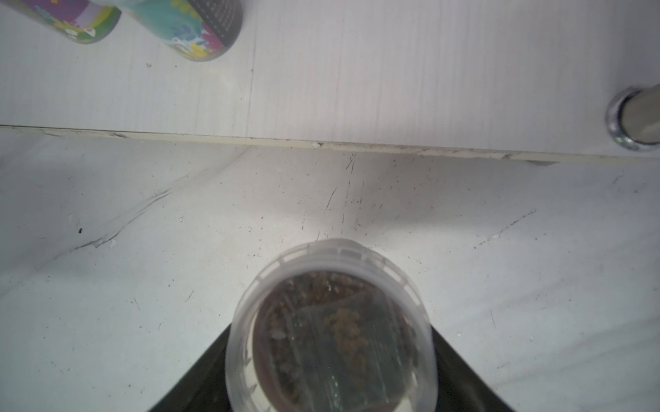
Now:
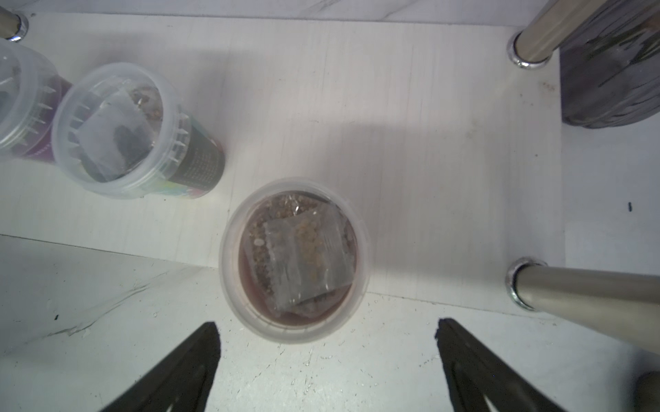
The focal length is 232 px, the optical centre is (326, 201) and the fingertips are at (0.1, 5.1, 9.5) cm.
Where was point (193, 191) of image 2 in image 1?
[208, 36]
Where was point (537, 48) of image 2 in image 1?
out of view
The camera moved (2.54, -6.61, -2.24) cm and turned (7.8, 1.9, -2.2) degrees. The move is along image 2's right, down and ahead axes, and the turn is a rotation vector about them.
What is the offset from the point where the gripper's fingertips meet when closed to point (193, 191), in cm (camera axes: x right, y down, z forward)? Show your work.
In image 1: (208, 36)
Lens distortion: small
Corrected for the turn = (208, 36) rotated by (-7.8, -1.9, 2.2) degrees = (214, 73)
Parallax in y = 73 - 191 = -118 px
Pixels from centre = 73 - 201 = -128 px
Depth = (focal length * move down - pixels from centre * move ahead) / parallax = (232 * (-6.61) - (-128) * (-2.24)) / (-118) = (-1533.52 - 286.72) / (-118) = -1820.24 / (-118) = 15.4 cm
Right of the camera = (x - centre x) * depth / focal length = (193 - 326) * 15.4 / 232 = -8.8 cm
Down from the camera = (y - centre y) * depth / focal length = (191 - 201) * 15.4 / 232 = -0.7 cm
From the fingertips = (right, down, depth) - fingertips = (-8.8, -0.7, 15.4) - (0.1, 5.1, 9.5) = (-8.9, -5.8, 5.9) cm
Would the fingertips close on that exact spot? no
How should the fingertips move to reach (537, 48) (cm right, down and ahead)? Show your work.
In image 1: out of view, so can't triangulate
Depth ≈ 15.9 cm
Right of the camera ≈ 14.6 cm
Down from the camera ≈ -9.8 cm
From the fingertips = (right, down, depth) - fingertips = (14.6, -9.8, 15.9) - (0.1, 5.1, 9.5) = (14.5, -14.9, 6.4) cm
Would the fingertips close on that exact spot? no
